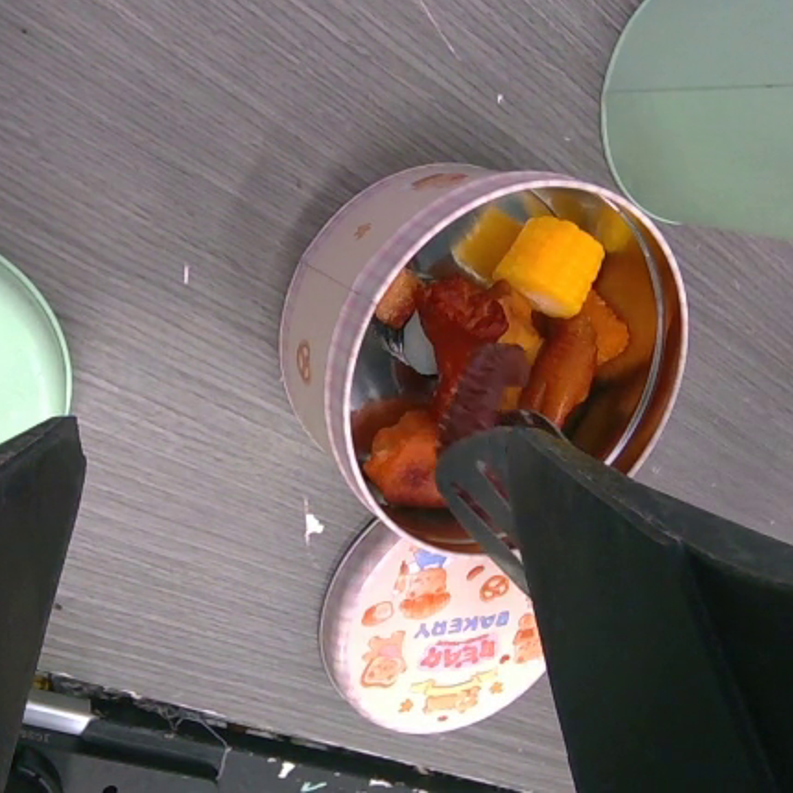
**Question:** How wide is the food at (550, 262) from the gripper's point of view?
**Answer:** 3.3 centimeters

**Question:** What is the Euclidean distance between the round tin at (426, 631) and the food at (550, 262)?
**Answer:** 17.5 centimeters

